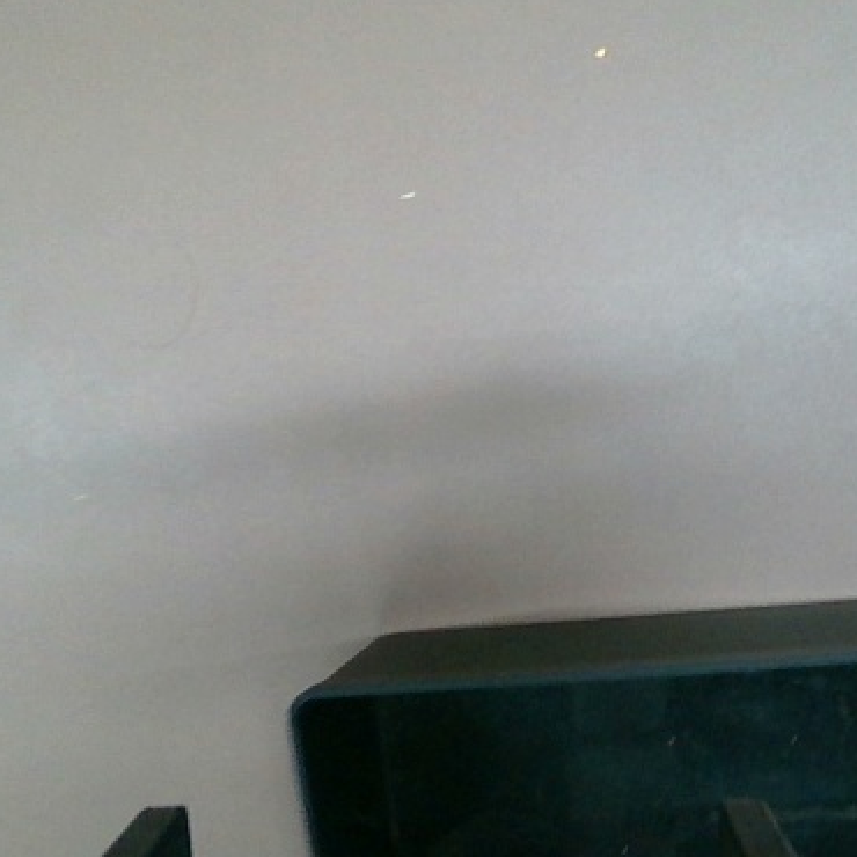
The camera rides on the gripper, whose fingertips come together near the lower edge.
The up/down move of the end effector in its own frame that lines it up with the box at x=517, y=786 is 14 centimetres down.
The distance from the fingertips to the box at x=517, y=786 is 34 centimetres.
